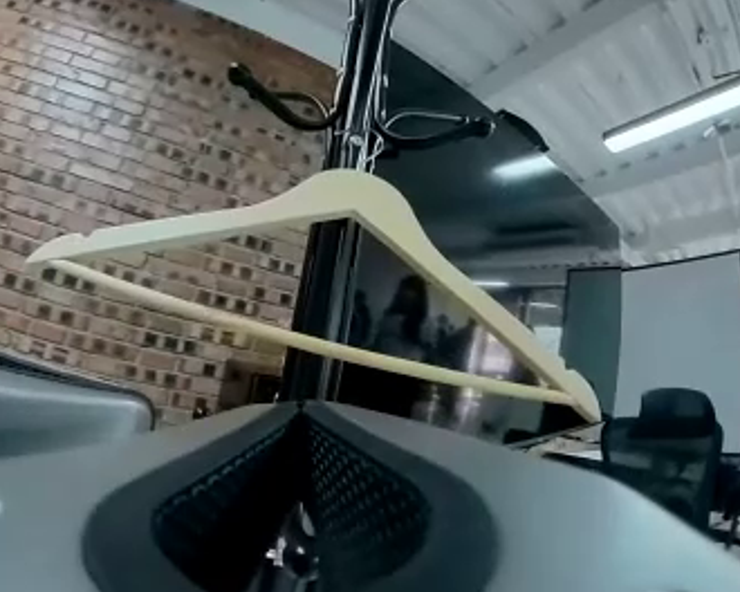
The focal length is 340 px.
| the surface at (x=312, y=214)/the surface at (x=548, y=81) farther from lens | surface at (x=548, y=81) |
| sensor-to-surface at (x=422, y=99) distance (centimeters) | 52 |
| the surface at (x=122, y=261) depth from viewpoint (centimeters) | 87 |
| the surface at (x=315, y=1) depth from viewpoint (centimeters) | 131 |
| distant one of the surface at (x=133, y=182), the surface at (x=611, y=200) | surface at (x=611, y=200) |
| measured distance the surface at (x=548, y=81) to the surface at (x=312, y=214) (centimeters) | 222 |
